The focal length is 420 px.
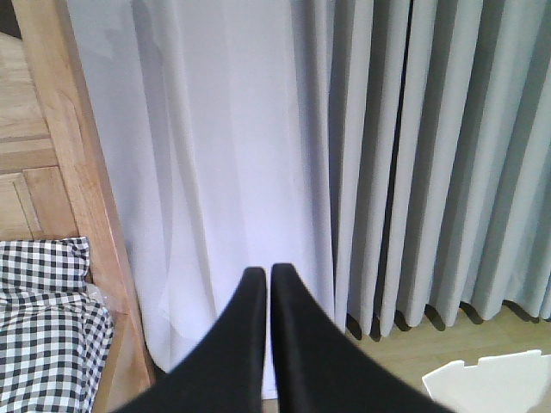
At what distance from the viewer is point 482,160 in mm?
1071

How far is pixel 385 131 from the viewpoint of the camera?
100.5 cm

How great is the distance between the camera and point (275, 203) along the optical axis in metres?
0.929

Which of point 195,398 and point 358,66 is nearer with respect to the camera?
point 195,398

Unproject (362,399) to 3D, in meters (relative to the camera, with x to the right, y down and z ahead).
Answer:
(0.014, 0.030, 0.061)

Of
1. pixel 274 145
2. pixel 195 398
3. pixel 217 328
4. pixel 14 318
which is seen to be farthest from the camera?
pixel 274 145

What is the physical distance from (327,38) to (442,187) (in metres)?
0.499

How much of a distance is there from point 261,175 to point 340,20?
36.7 centimetres

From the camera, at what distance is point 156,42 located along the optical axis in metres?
0.800

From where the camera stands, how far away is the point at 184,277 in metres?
0.949

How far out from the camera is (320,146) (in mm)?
987

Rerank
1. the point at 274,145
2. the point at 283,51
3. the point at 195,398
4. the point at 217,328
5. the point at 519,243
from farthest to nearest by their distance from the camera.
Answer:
the point at 519,243
the point at 274,145
the point at 283,51
the point at 217,328
the point at 195,398

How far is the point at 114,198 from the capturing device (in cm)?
89.4

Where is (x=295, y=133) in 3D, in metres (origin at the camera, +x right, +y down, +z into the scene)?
(0.061, -0.114, 0.883)

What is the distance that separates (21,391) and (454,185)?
106.1cm

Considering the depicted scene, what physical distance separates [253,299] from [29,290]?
79.2 cm

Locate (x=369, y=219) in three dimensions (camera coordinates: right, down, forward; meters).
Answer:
(0.271, 0.081, 1.124)

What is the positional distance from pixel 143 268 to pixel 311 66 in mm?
571

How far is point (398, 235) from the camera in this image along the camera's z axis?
3.710 ft

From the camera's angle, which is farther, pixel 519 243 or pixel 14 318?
pixel 519 243

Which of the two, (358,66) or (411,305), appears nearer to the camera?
(358,66)

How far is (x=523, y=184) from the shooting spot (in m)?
1.122

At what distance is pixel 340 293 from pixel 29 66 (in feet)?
3.013
